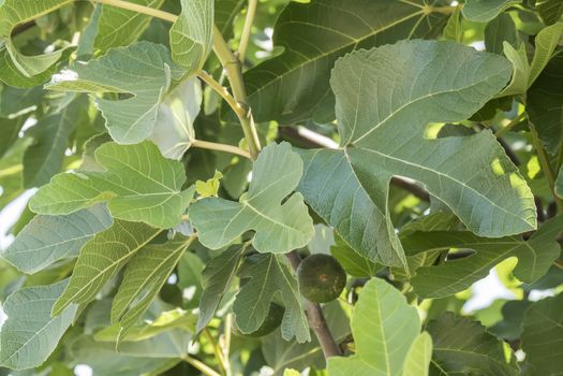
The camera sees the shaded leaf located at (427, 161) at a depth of 1.101 m.
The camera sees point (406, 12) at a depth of 1.350 m.
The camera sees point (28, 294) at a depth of 1.191 m.
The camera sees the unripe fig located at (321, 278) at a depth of 1.212 m.
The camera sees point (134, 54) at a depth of 1.125 m.
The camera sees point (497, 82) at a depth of 1.103 m.
